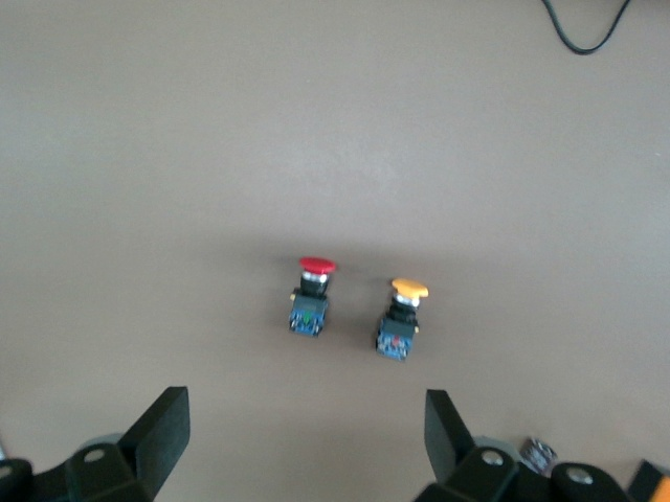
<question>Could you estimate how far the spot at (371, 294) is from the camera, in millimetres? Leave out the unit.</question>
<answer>445</answer>
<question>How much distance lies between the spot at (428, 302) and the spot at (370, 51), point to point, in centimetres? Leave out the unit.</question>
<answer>27.1</answer>
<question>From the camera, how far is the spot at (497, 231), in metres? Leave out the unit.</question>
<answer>0.431</answer>
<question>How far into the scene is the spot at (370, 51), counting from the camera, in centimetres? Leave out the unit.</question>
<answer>41.2</answer>
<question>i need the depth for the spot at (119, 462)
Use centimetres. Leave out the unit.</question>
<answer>10.5</answer>
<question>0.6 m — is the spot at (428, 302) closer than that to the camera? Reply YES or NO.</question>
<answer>YES</answer>
